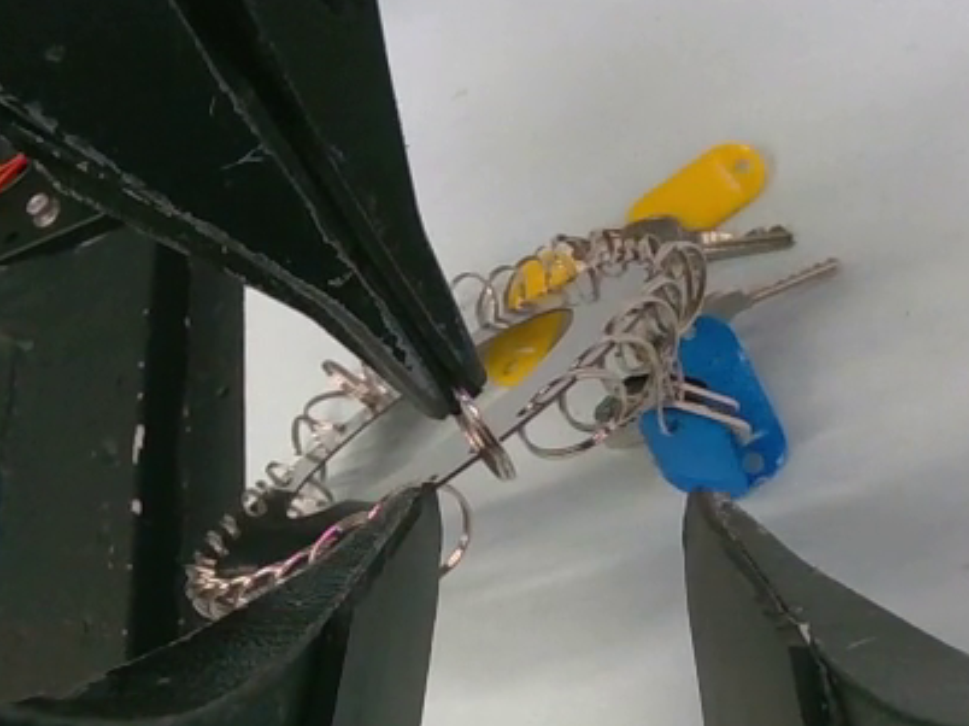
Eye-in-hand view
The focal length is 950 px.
Prompt: How far the fingers are from the blue tag?
Response: 3.6 inches.

